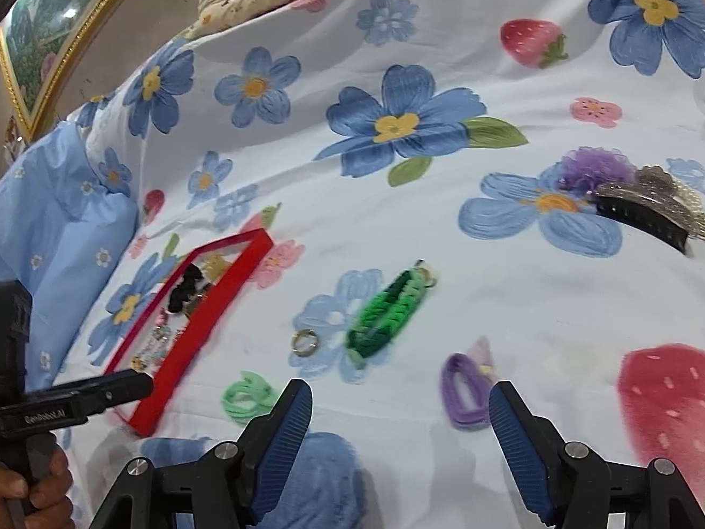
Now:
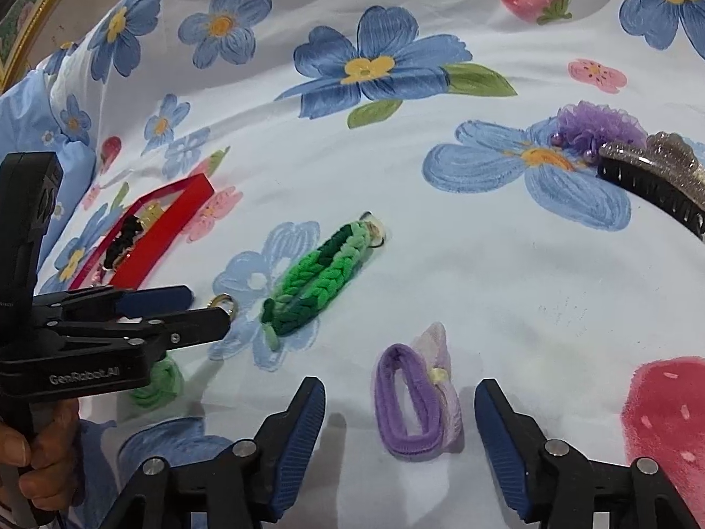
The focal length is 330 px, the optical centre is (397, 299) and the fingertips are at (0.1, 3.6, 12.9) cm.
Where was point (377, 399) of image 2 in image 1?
[443, 392]
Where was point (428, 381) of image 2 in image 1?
[480, 374]
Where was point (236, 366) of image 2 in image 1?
[325, 383]
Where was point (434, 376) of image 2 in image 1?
[483, 371]
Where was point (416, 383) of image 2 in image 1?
[472, 376]
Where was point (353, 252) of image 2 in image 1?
[414, 291]
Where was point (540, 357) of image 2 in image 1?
[557, 354]
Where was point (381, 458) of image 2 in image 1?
[450, 432]
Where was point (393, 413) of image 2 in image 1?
[456, 401]
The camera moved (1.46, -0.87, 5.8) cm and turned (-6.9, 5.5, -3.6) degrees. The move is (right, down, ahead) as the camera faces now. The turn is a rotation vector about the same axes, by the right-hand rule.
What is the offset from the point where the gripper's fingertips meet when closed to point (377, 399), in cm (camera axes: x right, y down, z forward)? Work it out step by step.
Match in image 1: (443, 392)
Lens distortion: small
Without the rotation = (443, 392) rotated by (6.9, -5.5, 3.6) degrees = (406, 351)
Disparity in y = 351 - 399 = -48 px
Pixels from centre = 351 - 299 = 52 px
Depth = (focal length * move down - pixels from centre * move ahead) / disparity = (330 * (-0.87) - 52 * 5.8) / (-48) = (-287.1 - 301.6) / (-48) = -588.7 / (-48) = 12.3 cm
Right of the camera ≈ -0.8 cm
Down from the camera ≈ 3.9 cm
From the fingertips = (right, down, depth) - fingertips = (-0.8, 3.9, 12.3) - (0.1, 3.6, 12.9) = (-0.9, 0.3, -0.6) cm
Between the fingers? yes
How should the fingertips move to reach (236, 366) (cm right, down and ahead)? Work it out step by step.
Match in image 1: (325, 383)
Lens distortion: too large to triangulate
Depth by eye ≈ 16.3 cm
Right of the camera ≈ -8.8 cm
Down from the camera ≈ 3.7 cm
From the fingertips = (right, down, depth) - fingertips = (-8.8, 3.7, 16.3) - (0.1, 3.6, 12.9) = (-8.9, 0.1, 3.4) cm
Between the fingers? no
